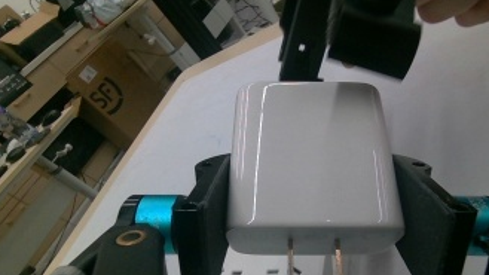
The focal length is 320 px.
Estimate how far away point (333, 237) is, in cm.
8.6
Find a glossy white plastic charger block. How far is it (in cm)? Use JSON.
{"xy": [312, 192], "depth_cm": 8.8}
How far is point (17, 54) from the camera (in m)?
1.94
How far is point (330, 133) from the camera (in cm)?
9.7
